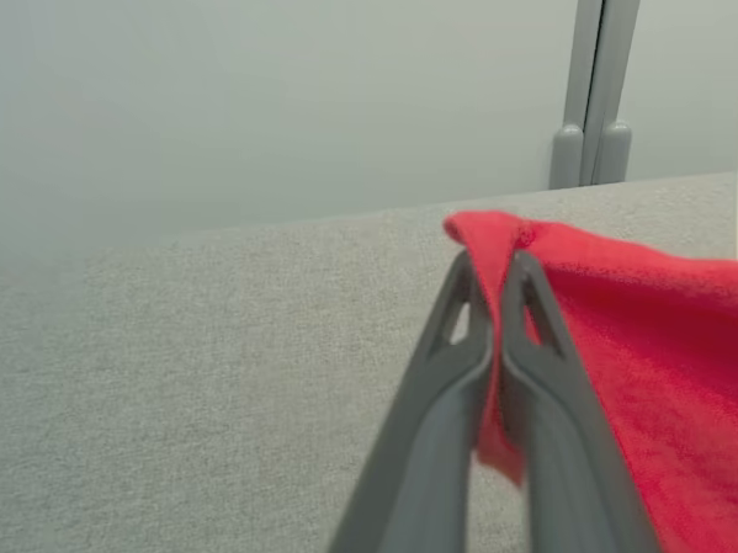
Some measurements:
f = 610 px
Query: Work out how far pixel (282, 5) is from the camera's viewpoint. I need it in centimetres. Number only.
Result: 62.1
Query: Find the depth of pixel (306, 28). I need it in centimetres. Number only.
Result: 63.7
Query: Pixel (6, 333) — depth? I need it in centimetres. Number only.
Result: 34.9
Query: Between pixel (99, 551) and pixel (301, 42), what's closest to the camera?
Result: pixel (99, 551)
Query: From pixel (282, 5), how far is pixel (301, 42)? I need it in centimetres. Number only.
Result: 4.2
